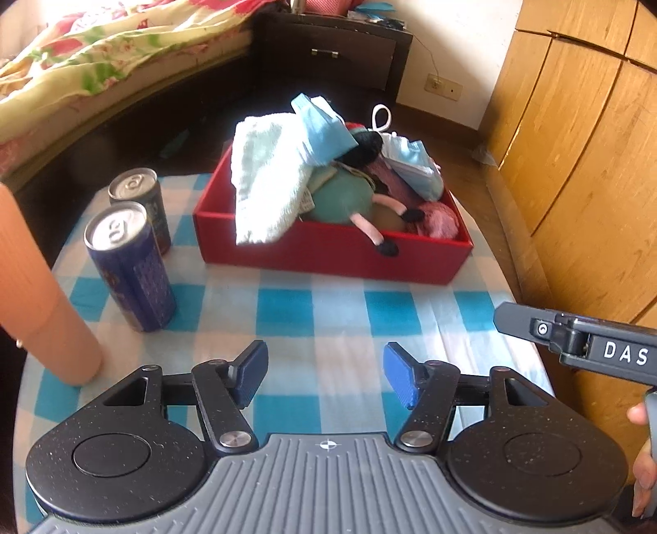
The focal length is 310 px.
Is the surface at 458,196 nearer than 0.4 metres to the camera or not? Nope.
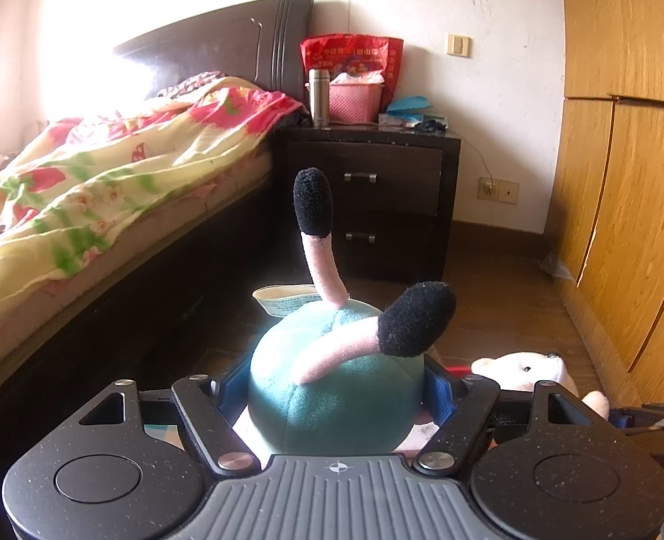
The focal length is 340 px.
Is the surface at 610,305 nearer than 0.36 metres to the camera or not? Nope.
